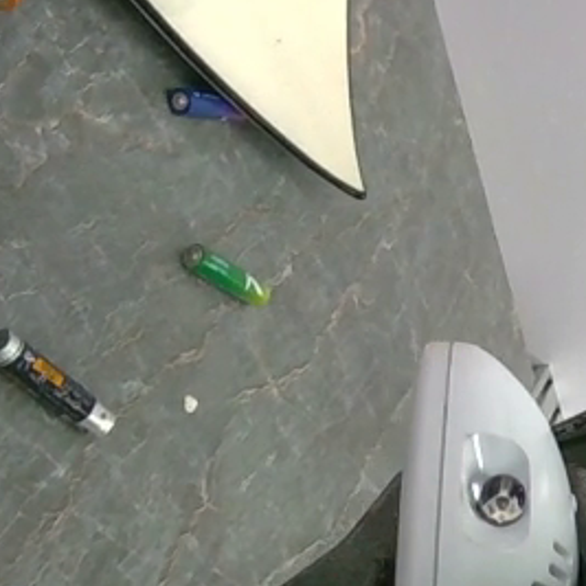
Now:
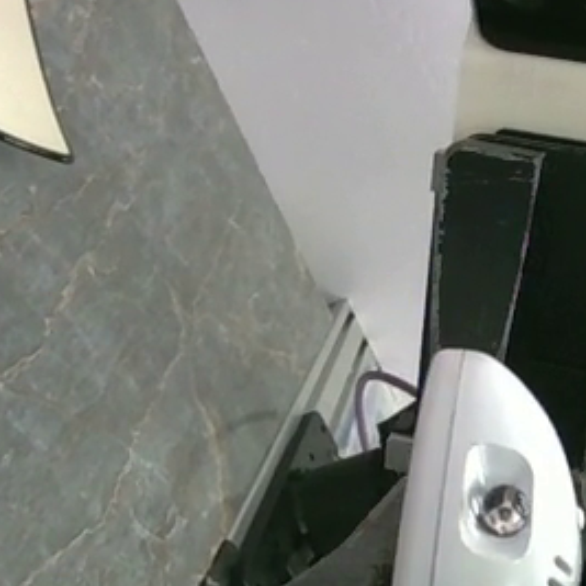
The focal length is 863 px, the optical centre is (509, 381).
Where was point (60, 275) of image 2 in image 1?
[332, 299]
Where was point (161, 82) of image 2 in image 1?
[429, 138]
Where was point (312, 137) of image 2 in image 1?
[547, 206]
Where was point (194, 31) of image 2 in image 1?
[459, 96]
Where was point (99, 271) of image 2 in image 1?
[361, 301]
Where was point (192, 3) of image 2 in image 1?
[462, 71]
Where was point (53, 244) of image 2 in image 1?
[331, 271]
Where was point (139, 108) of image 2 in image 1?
[410, 159]
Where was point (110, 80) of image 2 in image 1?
[393, 130]
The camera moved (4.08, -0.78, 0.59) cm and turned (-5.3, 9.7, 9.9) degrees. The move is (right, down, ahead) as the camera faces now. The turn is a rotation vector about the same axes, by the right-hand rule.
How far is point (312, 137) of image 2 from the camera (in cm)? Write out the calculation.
Same point in image 1: (547, 206)
Lens distortion: small
Corrected for the turn = (547, 206) rotated by (5.3, -9.7, -9.9) degrees = (361, 128)
Disparity in x = 361 - 312 = 49 px
Pixels from centre = 361 - 509 = -148 px
Depth = (focal length × move right - pixels from centre × move ahead) / disparity = (863 × 4.08 - (-148) × 0.59) / 49 = (3521.04 - (-87.32)) / 49 = 3608.36 / 49 = 73.6 cm
